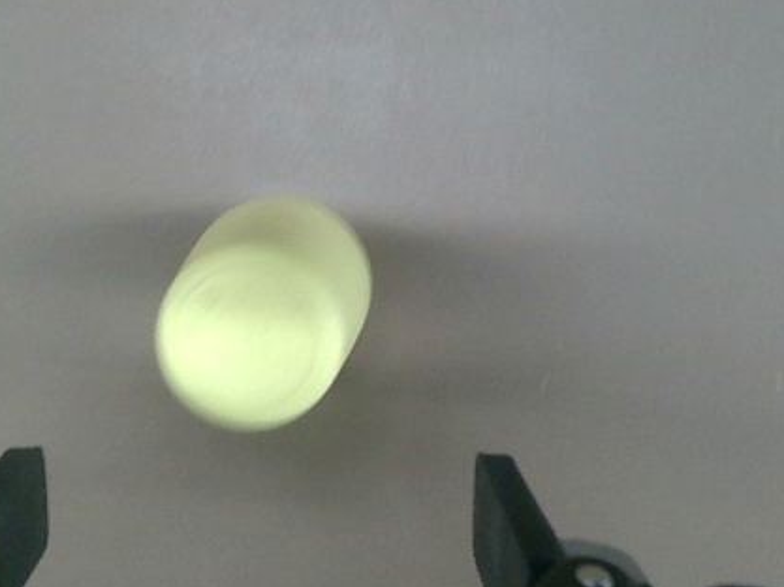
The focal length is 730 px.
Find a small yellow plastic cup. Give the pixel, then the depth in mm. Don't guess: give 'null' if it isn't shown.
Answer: (266, 311), 216 millimetres
